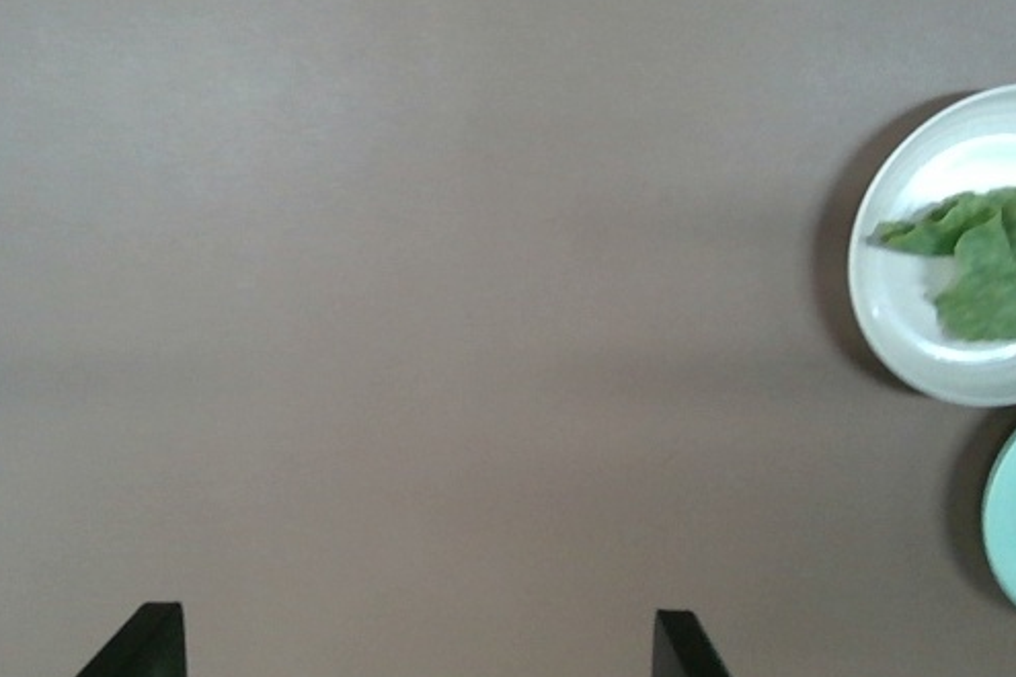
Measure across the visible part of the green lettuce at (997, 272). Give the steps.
Real size ≈ 9.6 cm
Edges: (997, 189), (997, 339)
Size in the image = 339 - 189 = 150 px
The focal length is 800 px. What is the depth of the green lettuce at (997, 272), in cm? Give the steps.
Depth = focal length * real size / size in the image = 800 * 9.6 / 150 = 51.2 cm
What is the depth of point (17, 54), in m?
0.50
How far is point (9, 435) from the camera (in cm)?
56.2
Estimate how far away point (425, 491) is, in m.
0.56
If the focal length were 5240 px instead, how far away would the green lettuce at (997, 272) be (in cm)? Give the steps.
Depth = focal length * real size / size in the image = 5240 * 9.6 / 150 = 335.4 cm
